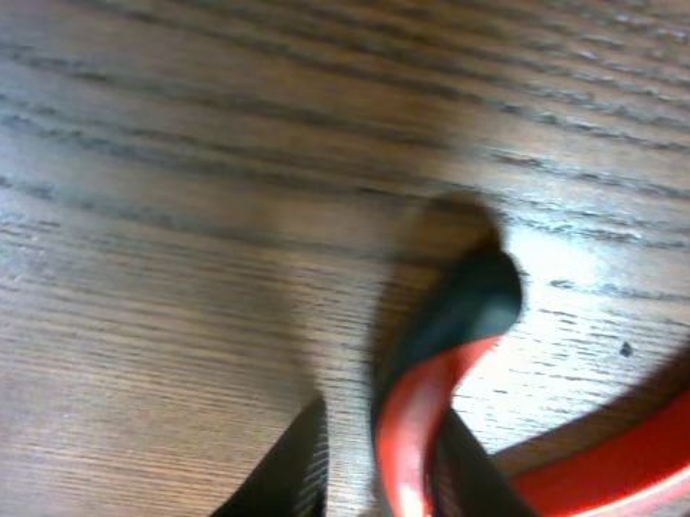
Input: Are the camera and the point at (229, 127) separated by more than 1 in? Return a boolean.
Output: True
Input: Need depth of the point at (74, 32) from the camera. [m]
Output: ~0.059 m.
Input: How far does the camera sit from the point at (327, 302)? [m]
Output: ~0.080 m.
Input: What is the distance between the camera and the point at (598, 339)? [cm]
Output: ~8.1 cm.
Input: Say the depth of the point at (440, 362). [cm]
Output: ~7.5 cm.
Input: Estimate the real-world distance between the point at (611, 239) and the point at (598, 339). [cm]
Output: ~2.1 cm.
